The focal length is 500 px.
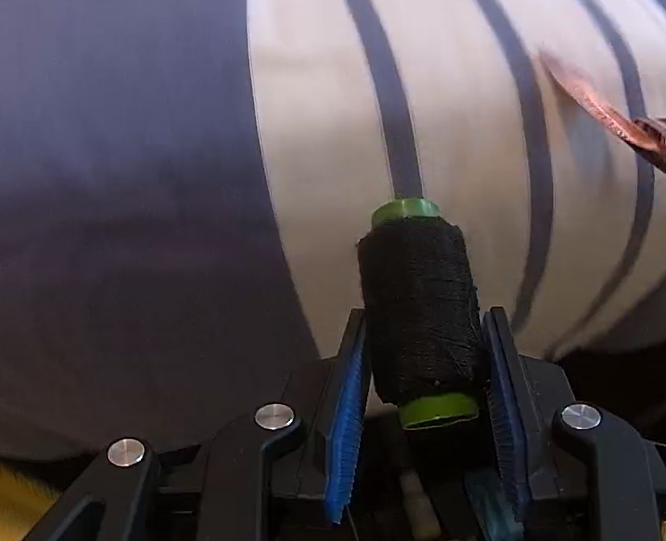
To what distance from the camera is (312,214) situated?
172 mm

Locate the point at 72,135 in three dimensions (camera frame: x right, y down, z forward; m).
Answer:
(-0.100, -0.045, 0.163)

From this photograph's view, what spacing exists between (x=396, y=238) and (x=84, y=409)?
0.613 ft

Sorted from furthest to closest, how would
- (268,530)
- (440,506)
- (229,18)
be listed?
1. (440,506)
2. (229,18)
3. (268,530)

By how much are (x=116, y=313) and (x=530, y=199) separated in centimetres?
16.8

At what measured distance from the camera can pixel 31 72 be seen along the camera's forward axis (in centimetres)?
17.9

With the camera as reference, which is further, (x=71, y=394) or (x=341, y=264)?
(x=71, y=394)

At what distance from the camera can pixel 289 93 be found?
0.164 meters

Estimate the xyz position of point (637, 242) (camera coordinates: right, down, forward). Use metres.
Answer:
(0.141, -0.010, 0.201)

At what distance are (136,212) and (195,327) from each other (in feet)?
0.172

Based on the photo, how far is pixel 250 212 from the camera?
0.557 ft

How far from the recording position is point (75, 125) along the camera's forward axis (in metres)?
0.165

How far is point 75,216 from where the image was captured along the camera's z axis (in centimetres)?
16.4

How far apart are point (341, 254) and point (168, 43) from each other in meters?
0.111

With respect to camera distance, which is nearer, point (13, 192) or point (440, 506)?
point (13, 192)

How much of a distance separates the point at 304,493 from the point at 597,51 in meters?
0.195

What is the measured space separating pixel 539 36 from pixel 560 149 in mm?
48

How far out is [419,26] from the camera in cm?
17.3

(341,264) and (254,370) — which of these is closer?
(341,264)

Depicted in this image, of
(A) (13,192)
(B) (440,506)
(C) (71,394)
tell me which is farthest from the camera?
(B) (440,506)

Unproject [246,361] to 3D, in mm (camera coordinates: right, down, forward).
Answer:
(-39, 40, 214)

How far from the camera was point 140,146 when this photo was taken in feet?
0.533

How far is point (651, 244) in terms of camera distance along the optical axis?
20.4 centimetres
